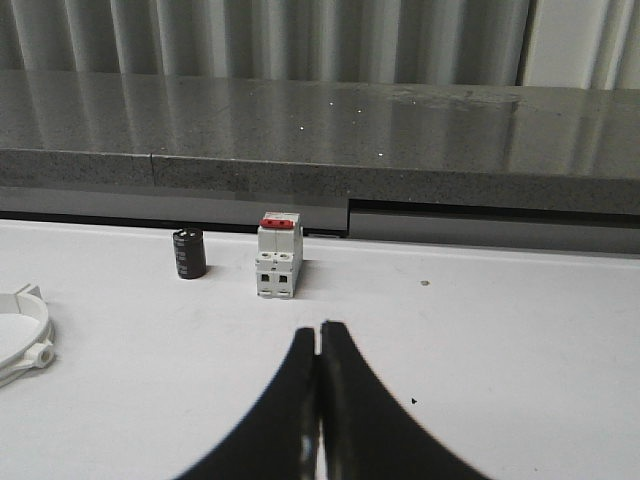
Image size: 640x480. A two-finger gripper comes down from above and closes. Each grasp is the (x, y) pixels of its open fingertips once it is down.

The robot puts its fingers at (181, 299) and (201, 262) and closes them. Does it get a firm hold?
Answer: No

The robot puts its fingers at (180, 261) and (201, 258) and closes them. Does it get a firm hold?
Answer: No

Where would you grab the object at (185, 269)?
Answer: [[165, 263], [215, 256]]

